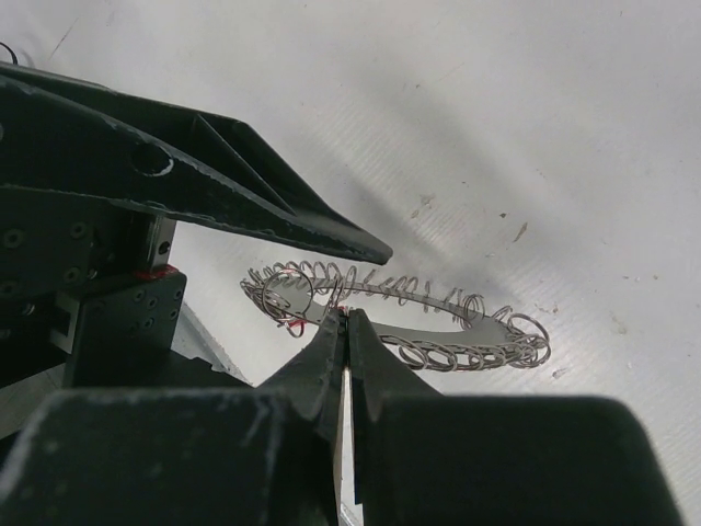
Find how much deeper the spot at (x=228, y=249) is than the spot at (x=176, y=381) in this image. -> about 176 mm
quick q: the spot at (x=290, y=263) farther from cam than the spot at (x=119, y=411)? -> yep
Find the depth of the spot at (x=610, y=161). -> about 273 mm
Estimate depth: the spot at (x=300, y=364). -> about 94 mm
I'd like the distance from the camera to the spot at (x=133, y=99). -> about 118 mm
